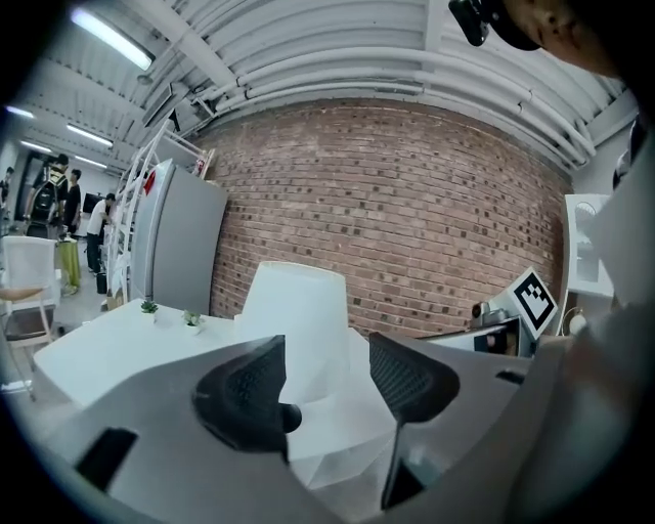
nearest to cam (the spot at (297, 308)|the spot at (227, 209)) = The spot at (297, 308).
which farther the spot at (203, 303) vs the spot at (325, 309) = The spot at (203, 303).
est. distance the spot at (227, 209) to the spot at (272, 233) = 584 mm.
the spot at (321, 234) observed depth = 988 mm.
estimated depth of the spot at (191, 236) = 891 mm.
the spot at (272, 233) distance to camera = 1075 mm.
